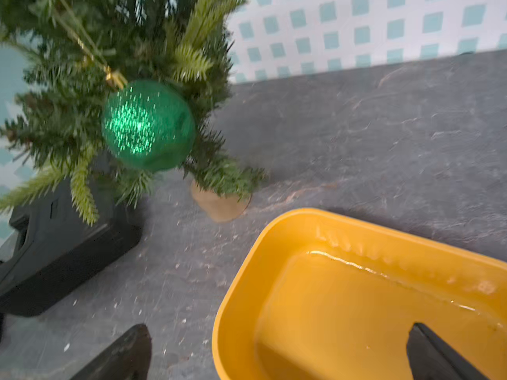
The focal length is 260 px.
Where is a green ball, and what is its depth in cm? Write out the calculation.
Pixel: (149, 125)
Endpoints: (111, 152), (187, 103)
Span in pixels = √((187 - 111)² + (152 - 103)²) = 90 px
Actual span ≈ 5.9 cm
Depth = focal length · actual span / span in pixels = 260 · 5.9 / 90 = 17.0 cm
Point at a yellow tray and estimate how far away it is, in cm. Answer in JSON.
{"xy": [358, 292], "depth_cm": 27.4}
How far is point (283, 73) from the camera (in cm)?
62.2
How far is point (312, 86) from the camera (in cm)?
52.8
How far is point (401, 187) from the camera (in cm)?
33.6
